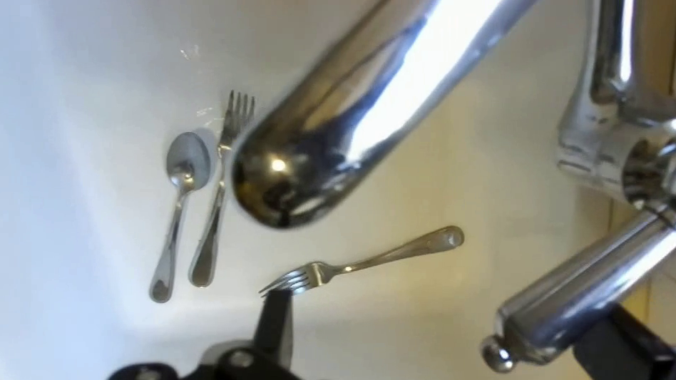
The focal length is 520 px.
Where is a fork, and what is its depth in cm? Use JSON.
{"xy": [316, 272], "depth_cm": 54.1}
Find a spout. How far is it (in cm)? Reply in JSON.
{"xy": [376, 83], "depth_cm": 11.6}
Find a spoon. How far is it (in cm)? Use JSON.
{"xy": [187, 156], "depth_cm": 49.1}
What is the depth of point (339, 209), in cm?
52.0
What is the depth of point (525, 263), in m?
0.514
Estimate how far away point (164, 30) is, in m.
0.459
